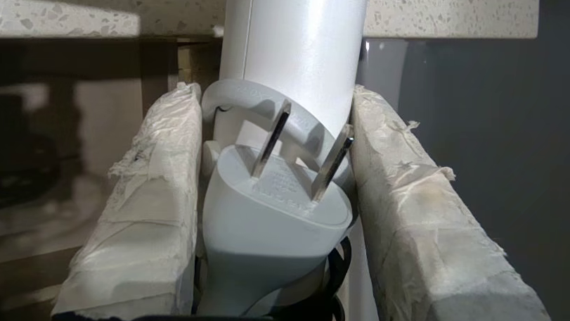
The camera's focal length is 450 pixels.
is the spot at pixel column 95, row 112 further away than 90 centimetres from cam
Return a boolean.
False
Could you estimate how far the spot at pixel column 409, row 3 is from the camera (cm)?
Approx. 27 centimetres.
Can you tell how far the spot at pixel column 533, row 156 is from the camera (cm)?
Approx. 94 centimetres.
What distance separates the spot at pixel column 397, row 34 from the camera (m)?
Approx. 0.27 metres.
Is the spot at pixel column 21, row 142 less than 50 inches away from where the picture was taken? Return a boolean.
True
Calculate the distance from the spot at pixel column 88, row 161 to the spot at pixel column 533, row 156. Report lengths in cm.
Approx. 83 centimetres.
